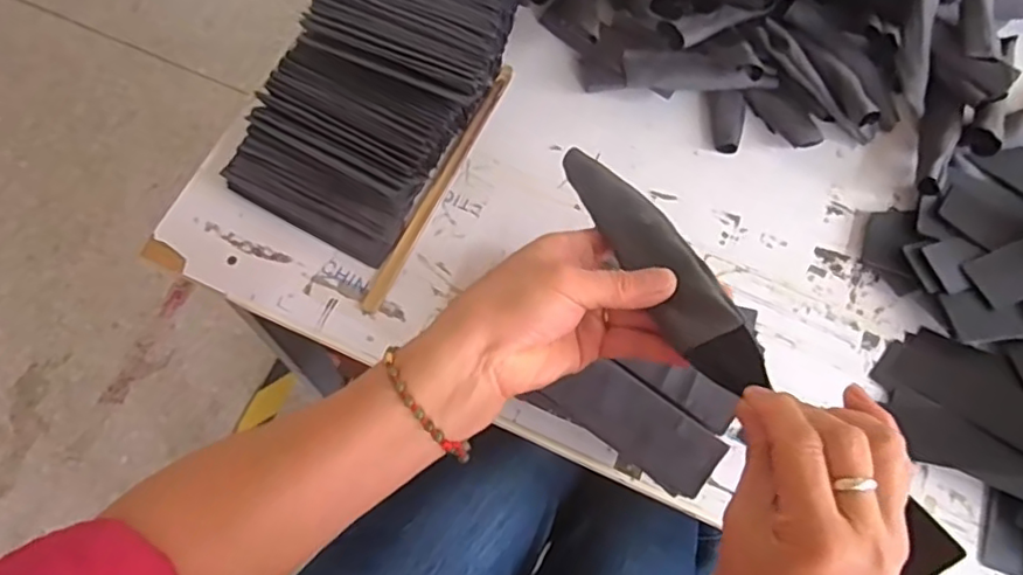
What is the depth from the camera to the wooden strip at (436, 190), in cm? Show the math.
Opposite edges: (509, 65), (364, 313)
Real size across the view ~ 25.2 cm
Size in pixels = sqrt((509 - 364)**2 + (313 - 65)**2) = 287 px
Focal length ~ 690 px
Depth = focal length * real size / size in pixels = 690 * 25.2 / 287 = 60.6 cm
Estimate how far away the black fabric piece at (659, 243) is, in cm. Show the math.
Opposite edges: (569, 148), (743, 392)
Real size across the view ~ 16.7 cm
Size in pixels = sqrt((743 - 569)**2 + (392 - 148)**2) = 300 px
Depth = focal length * real size / size in pixels = 690 * 16.7 / 300 = 38.4 cm
